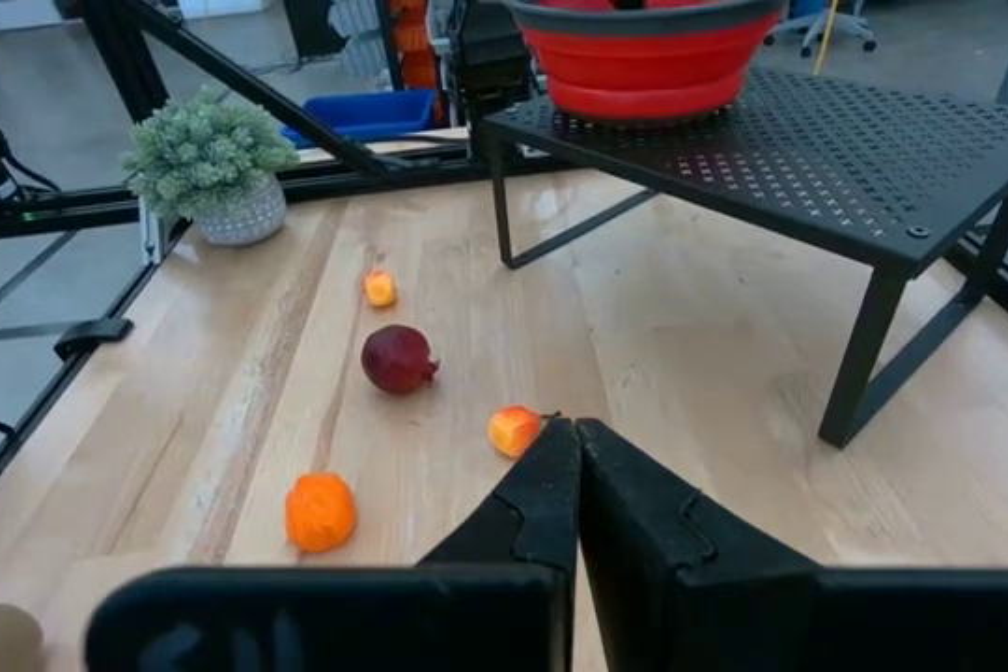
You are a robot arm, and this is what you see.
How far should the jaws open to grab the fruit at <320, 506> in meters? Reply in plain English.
0.037m, roughly.

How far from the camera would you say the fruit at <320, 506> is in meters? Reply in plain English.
0.331m, roughly.

